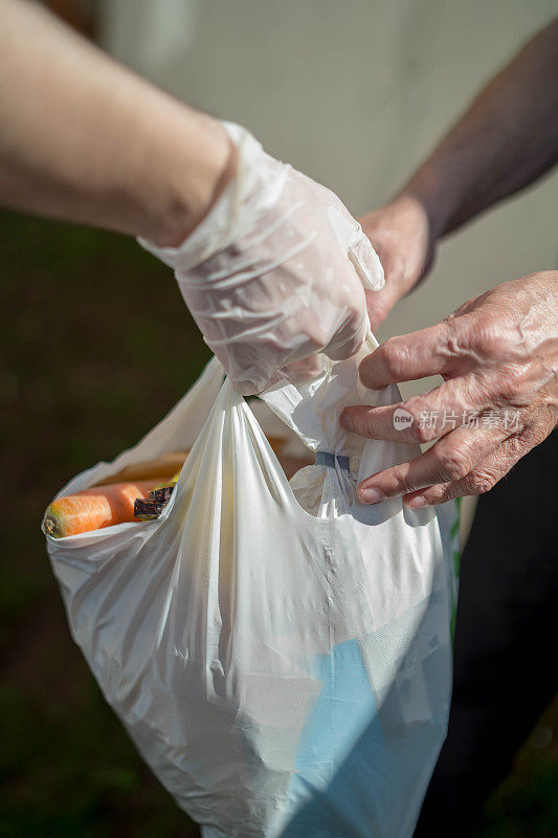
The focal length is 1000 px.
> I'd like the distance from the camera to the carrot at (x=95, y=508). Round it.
~0.56 meters
